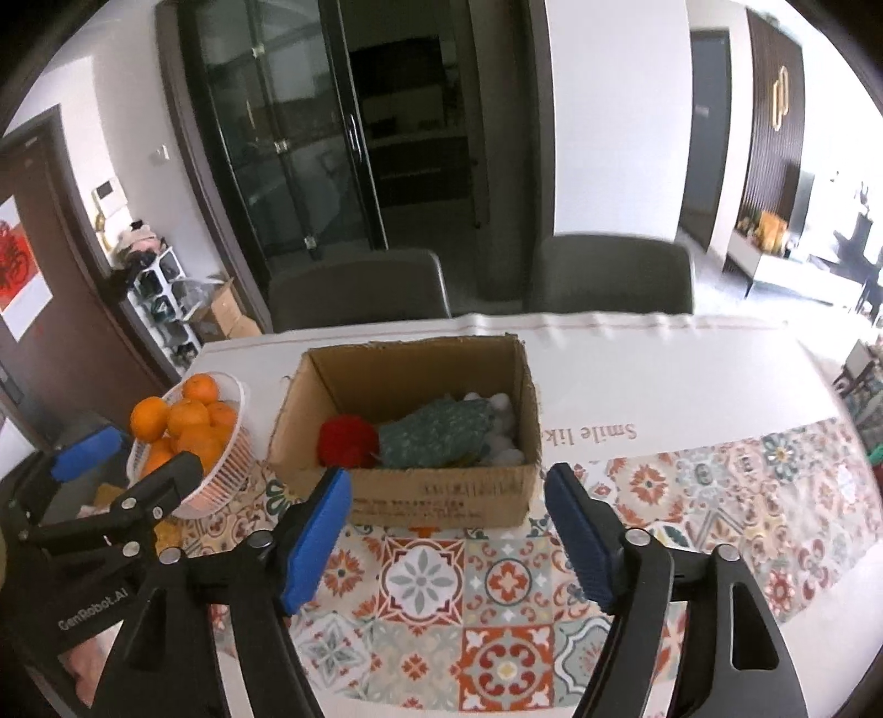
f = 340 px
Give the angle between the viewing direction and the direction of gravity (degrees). 47 degrees
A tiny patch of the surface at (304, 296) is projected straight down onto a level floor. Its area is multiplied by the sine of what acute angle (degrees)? 21 degrees
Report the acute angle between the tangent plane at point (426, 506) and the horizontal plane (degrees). 88 degrees
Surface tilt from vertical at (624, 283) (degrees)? 33 degrees
